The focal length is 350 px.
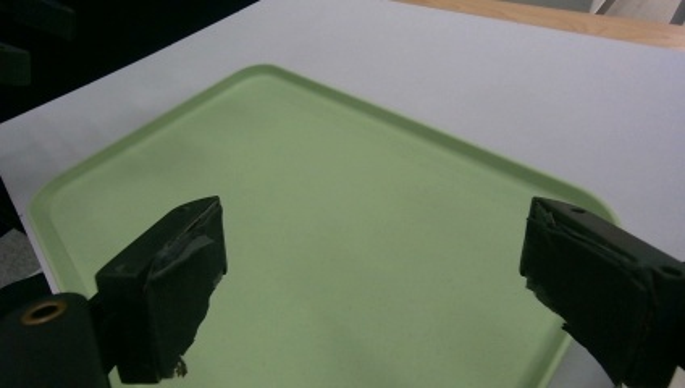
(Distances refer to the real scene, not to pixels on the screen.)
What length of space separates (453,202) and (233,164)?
0.611ft

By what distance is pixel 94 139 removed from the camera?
0.37 m

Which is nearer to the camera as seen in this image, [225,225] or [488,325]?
[488,325]

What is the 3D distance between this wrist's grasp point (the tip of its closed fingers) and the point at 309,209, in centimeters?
15.1

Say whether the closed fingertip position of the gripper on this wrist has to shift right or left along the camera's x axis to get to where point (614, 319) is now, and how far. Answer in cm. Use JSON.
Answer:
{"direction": "right", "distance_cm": 4.2}

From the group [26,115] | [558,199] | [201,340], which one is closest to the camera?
[201,340]

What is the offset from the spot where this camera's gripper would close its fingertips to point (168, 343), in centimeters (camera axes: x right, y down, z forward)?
(-4.2, 2.2, -4.6)

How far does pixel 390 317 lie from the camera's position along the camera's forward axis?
0.20 meters

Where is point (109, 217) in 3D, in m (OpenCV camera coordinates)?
(-0.191, 0.020, 0.287)

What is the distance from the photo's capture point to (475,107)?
0.31 m

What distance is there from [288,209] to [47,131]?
0.33m

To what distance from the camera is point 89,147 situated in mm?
362

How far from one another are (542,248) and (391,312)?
0.430 feet

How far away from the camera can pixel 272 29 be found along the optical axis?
48.6 centimetres

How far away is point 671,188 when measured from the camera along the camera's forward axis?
227 mm

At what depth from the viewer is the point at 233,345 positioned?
20.2 centimetres

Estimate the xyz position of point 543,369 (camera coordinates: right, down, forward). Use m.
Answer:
(0.096, 0.084, 0.166)

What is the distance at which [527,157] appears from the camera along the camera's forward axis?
10.36 inches

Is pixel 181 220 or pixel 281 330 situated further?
pixel 281 330

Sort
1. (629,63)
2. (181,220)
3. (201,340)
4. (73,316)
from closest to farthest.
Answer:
1. (73,316)
2. (181,220)
3. (201,340)
4. (629,63)

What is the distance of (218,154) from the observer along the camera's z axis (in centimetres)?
31.8

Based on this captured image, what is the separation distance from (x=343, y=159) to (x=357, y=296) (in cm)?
12.0

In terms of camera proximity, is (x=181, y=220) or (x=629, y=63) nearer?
(x=181, y=220)

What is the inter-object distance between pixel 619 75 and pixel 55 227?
50.1 cm

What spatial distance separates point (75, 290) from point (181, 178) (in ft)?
0.37

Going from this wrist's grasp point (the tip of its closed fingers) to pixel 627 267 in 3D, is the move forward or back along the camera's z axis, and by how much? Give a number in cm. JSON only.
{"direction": "back", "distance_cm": 5.0}

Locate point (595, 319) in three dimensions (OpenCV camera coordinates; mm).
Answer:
(50, 25, 69)
